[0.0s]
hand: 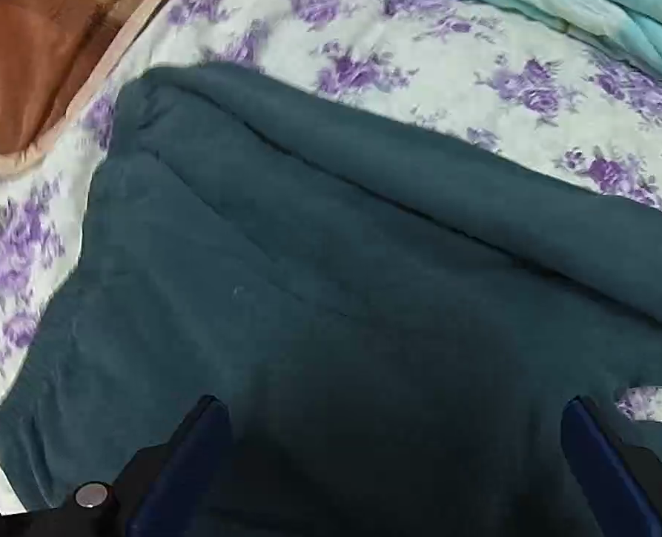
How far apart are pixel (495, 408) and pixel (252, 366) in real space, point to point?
about 88 millimeters
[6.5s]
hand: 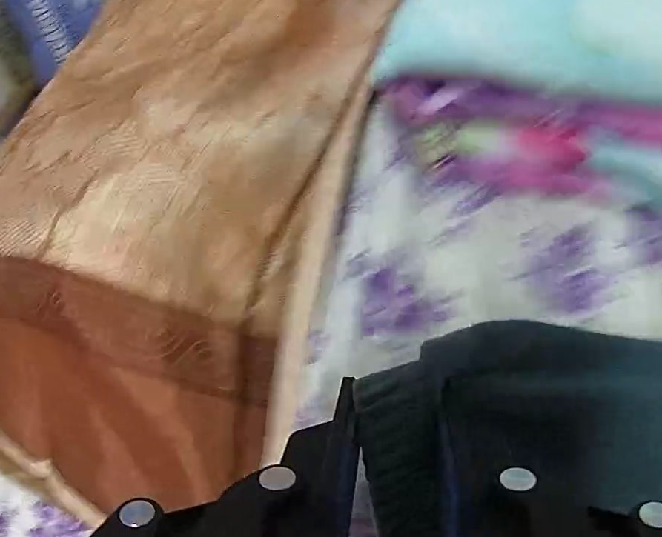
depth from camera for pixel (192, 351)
about 177 millimeters
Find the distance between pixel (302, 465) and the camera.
about 84 millimeters
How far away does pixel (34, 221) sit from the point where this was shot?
about 189 millimeters
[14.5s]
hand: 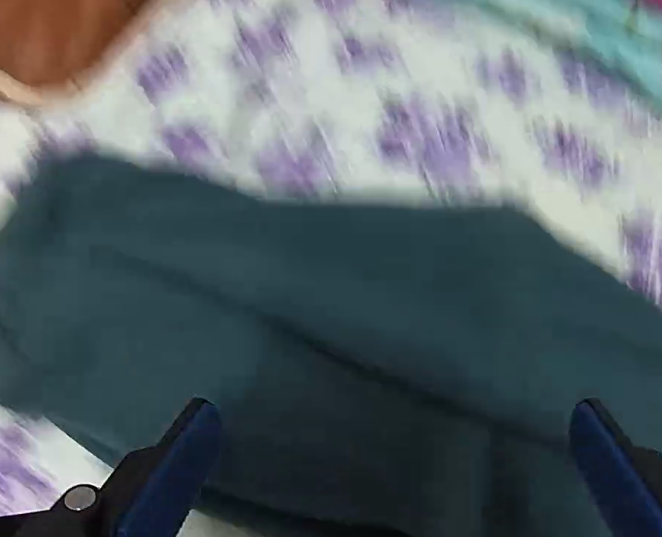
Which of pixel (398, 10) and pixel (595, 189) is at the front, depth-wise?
pixel (595, 189)
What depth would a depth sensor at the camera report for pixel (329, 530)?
about 150 millimeters
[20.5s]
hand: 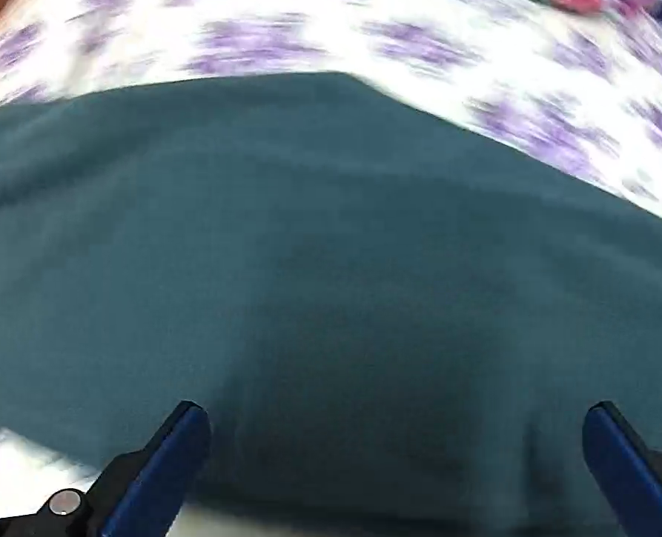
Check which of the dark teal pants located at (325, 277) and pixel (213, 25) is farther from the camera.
pixel (213, 25)
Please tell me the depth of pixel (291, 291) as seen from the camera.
about 158 millimeters
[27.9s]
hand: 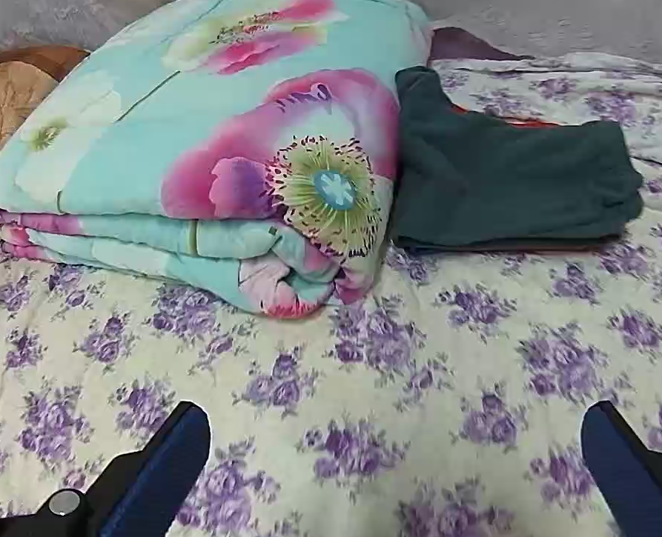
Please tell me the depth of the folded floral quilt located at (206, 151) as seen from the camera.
about 334 millimeters
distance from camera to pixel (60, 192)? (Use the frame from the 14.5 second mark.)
about 207 millimeters
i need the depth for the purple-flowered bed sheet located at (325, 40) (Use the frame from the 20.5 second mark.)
about 228 millimeters
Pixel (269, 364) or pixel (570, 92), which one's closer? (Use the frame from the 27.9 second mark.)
pixel (269, 364)
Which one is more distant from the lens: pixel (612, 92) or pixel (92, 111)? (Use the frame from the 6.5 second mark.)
pixel (92, 111)
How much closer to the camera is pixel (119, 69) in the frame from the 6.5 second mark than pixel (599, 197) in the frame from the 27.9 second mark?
161 millimeters
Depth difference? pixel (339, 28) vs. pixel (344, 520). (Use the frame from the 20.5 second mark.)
about 102 millimeters
